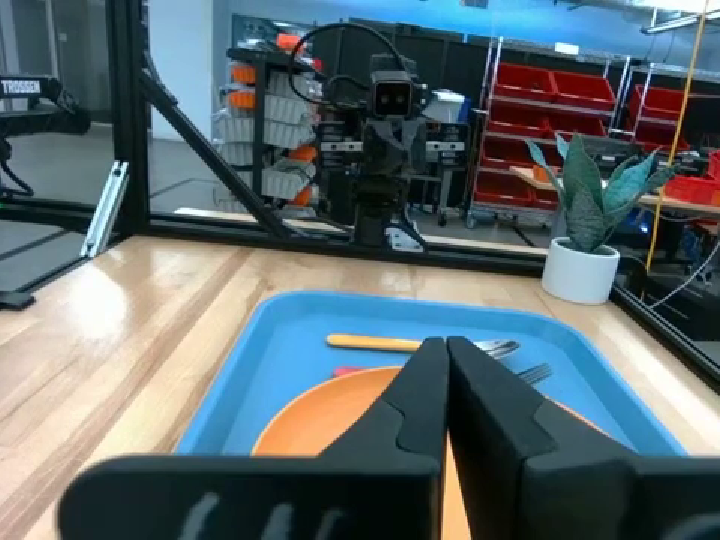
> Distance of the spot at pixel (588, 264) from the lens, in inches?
24.6
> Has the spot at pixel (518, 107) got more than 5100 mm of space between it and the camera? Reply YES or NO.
NO
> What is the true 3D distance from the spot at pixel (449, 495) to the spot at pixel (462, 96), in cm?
363.0
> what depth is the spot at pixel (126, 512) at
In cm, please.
3.8
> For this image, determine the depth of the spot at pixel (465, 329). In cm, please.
52.9
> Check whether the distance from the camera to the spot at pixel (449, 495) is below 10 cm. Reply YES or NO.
NO
